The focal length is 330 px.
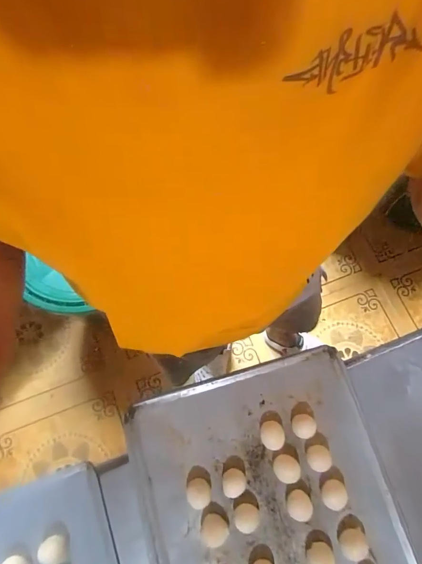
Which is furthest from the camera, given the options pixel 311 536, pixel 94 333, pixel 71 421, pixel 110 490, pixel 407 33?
pixel 94 333

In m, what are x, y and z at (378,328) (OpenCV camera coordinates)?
(0.733, 0.208, 1.401)

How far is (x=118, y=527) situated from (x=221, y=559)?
0.525 ft

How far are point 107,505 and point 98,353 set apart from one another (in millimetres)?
974

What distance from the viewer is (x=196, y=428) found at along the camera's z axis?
19.15 inches

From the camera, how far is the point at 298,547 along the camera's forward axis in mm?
418

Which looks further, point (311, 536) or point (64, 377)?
point (64, 377)

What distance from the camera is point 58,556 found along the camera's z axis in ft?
1.48

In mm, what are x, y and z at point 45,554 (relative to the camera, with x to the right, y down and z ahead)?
(-233, 384, 447)

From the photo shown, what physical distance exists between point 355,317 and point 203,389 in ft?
3.74

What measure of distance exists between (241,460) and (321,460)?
0.374 ft

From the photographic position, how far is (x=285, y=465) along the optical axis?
44.7 cm

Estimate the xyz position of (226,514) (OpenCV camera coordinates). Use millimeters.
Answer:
(22, 328, 437)

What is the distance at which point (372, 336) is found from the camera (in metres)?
1.39

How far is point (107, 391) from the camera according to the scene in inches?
53.80

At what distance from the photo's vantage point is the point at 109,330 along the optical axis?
1439 millimetres

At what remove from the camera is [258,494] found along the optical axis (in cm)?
44.7

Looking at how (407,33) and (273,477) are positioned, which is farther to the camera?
(273,477)

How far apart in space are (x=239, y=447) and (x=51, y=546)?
300mm

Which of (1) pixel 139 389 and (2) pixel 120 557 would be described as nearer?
(2) pixel 120 557

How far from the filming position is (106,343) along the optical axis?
4.657ft

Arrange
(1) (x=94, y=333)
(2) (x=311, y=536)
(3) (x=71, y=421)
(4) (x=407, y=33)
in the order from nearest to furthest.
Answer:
(4) (x=407, y=33) → (2) (x=311, y=536) → (3) (x=71, y=421) → (1) (x=94, y=333)

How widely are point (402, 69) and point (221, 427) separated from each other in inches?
18.02
